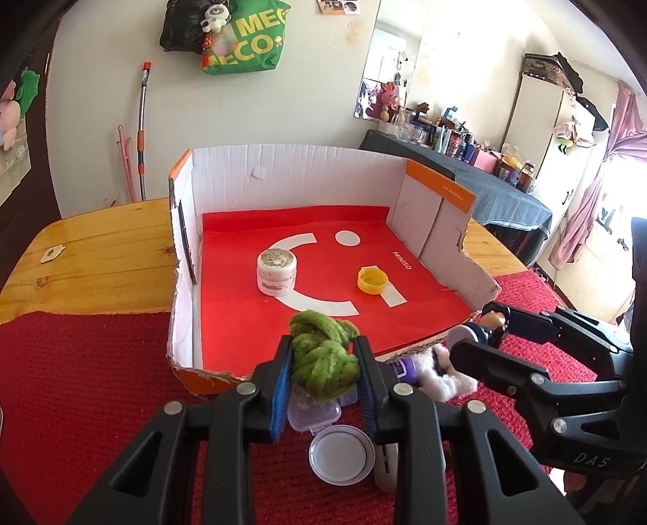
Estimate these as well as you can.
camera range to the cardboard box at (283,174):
269 mm
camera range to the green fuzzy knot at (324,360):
93 mm
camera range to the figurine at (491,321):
122 mm
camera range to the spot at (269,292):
217 mm
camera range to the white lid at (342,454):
127 mm
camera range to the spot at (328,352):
97 mm
